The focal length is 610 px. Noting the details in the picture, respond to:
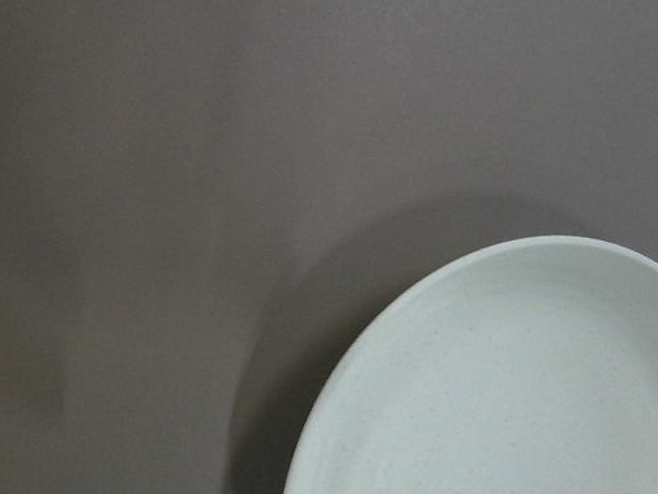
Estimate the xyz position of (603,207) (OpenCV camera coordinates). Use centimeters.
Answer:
(11.2, -1.6, 25.4)

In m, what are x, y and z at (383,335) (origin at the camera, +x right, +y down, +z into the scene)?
(0.017, 0.029, 0.200)

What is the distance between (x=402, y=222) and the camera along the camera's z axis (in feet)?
0.737

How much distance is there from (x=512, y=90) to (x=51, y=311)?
185mm

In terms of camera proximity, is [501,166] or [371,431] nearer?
[371,431]

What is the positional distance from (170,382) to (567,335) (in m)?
0.153

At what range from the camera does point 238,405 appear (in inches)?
8.12

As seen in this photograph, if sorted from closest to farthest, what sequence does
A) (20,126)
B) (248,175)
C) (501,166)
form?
(20,126)
(248,175)
(501,166)

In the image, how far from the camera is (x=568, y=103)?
24.7cm

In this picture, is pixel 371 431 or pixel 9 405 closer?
pixel 9 405

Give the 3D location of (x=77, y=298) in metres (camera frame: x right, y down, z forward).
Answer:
(-0.079, 0.016, 0.188)

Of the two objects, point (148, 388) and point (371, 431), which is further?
point (371, 431)

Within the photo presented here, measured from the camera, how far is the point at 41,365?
0.608 feet

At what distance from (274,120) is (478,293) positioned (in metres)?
0.096

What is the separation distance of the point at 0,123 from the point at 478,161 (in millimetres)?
166

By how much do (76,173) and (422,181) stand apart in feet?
0.396

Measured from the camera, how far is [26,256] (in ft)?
0.599

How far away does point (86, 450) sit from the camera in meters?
0.191

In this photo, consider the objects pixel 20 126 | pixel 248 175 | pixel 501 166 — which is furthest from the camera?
pixel 501 166

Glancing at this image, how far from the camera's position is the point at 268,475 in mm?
211

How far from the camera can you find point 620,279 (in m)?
0.232

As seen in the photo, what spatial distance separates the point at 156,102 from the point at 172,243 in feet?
0.152

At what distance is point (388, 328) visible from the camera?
19.8cm
